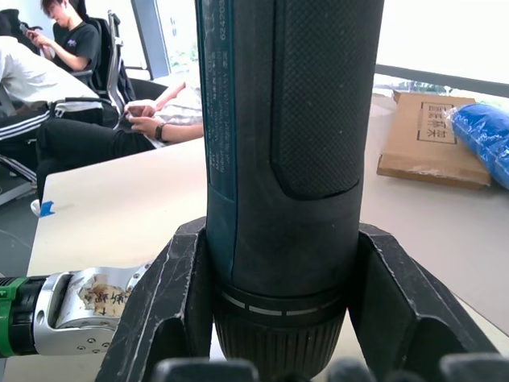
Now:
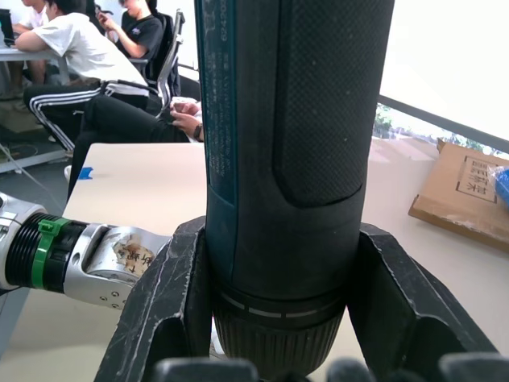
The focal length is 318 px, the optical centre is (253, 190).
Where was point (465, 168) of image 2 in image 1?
[423, 114]
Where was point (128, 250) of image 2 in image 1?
[95, 292]
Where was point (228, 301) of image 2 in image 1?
on the gripper
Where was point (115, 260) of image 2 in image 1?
[83, 307]
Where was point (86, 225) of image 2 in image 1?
[45, 278]
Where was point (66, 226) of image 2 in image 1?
[23, 285]
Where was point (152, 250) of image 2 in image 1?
[121, 286]
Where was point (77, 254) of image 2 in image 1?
[41, 311]
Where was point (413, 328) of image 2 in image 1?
on the gripper
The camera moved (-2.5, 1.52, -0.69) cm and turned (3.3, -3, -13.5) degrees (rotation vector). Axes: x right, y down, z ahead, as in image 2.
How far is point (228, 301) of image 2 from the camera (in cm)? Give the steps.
Match in image 1: it moves with the camera, so can't triangulate
Estimated depth: about 7.4 cm
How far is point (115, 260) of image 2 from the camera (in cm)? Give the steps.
Match in image 1: (83, 307)
Lens distortion: small
With the camera's turn undone = (83, 307) rotated by (-3.3, 3, 13.5) degrees = (76, 283)
Disparity in x = 76 - 115 = -39 px
Pixels from centre = 76 - 253 = -177 px
Depth = (focal length * move right - pixels from centre * move ahead) / disparity = (318 * (-2.5) - (-177) * (-0.69)) / (-39) = (-795 - 122.13) / (-39) = -917.13 / (-39) = 23.5 cm
